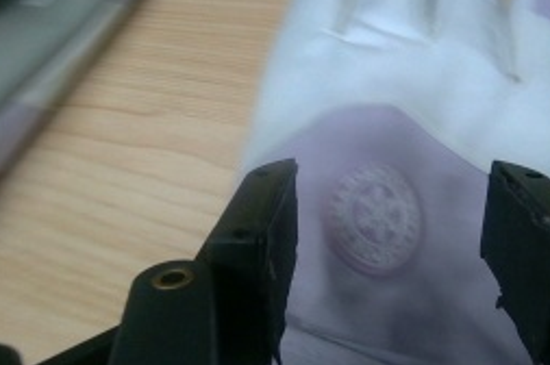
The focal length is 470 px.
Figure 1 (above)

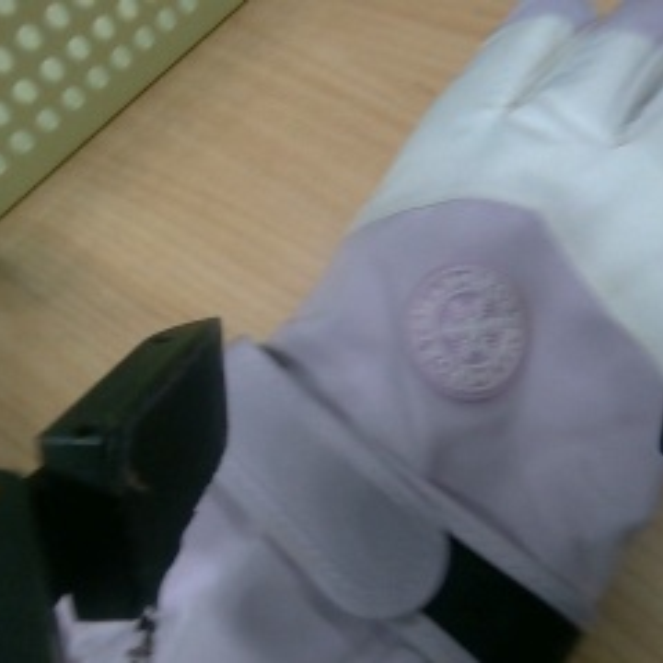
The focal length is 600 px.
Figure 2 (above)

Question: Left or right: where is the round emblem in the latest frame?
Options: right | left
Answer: right

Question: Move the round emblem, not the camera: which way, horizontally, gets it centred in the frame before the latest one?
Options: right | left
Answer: left

